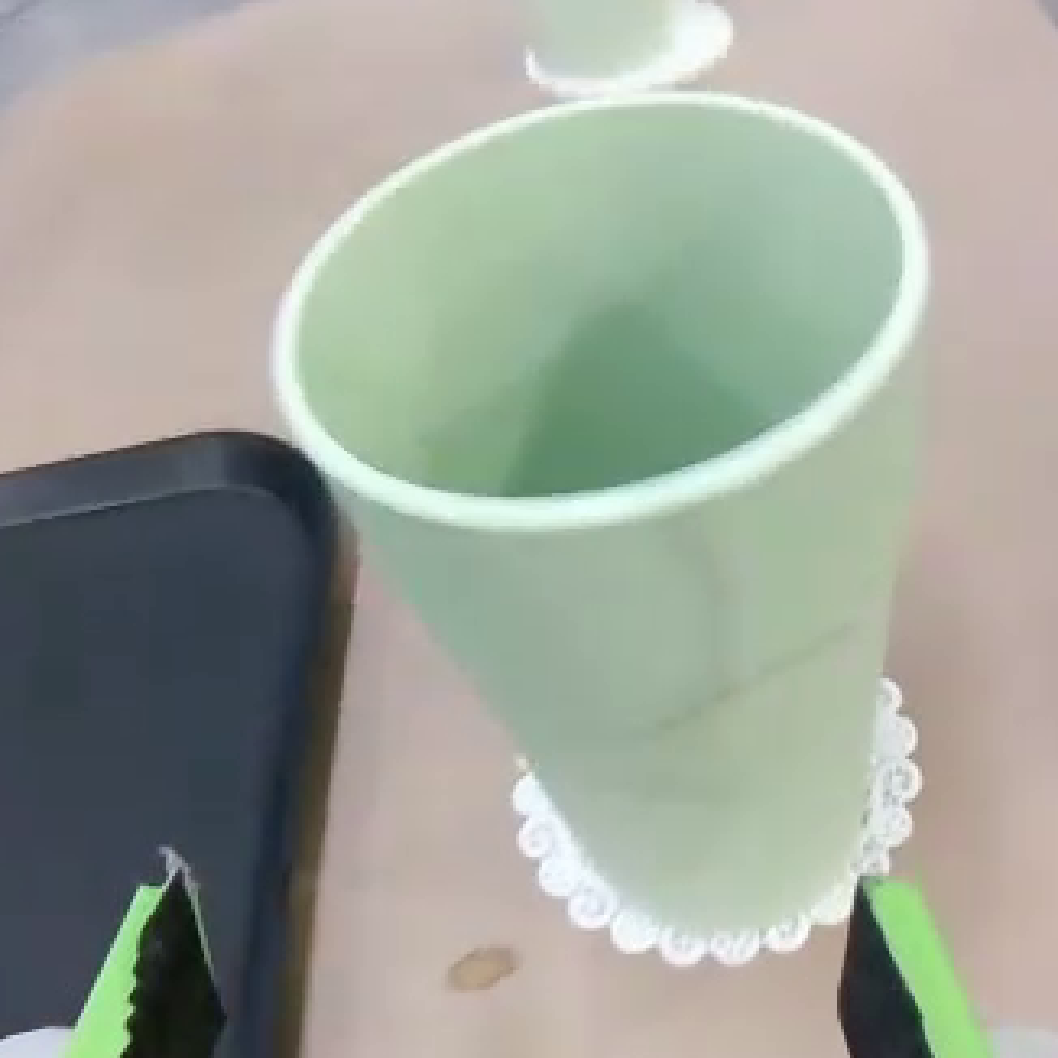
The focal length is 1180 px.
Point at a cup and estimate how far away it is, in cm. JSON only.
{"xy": [598, 358], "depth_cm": 20.5}
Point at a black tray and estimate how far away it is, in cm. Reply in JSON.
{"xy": [14, 683], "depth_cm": 34.3}
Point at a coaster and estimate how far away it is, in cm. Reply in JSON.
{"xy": [741, 942], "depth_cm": 24.7}
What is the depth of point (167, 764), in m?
0.307
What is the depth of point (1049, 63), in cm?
42.1
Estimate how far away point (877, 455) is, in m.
0.130
